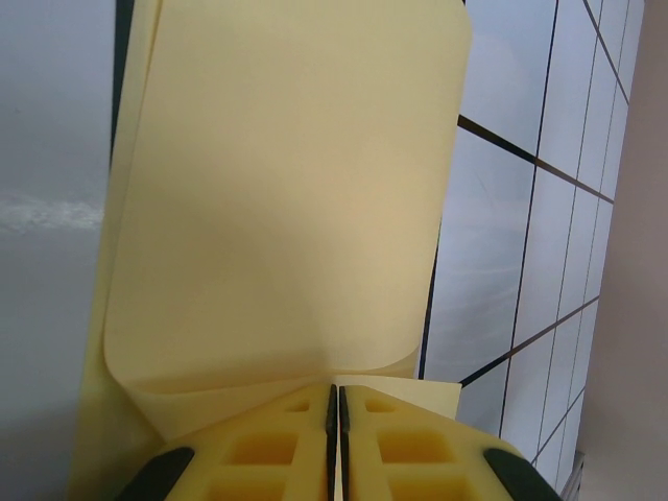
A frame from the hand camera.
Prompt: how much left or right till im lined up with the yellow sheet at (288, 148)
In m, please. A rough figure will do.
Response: 0.01 to the left

